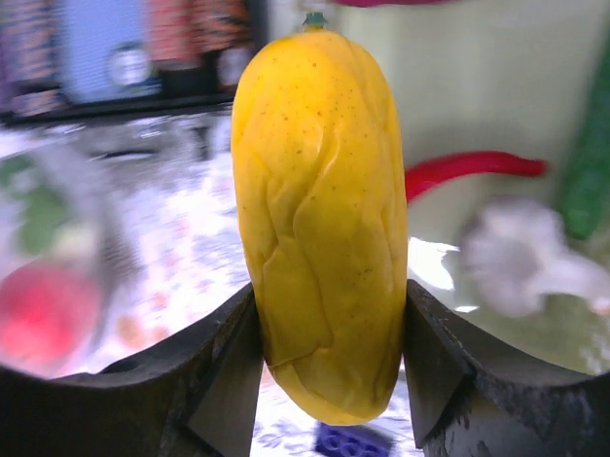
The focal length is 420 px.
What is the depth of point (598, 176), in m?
0.240
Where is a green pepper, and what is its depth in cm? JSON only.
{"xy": [602, 144], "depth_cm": 24.0}
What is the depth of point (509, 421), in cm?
5.3
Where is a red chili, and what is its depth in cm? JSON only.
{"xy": [430, 173], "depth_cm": 27.5}
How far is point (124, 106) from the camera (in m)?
0.335
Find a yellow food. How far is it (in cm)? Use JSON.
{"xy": [315, 127], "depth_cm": 9.6}
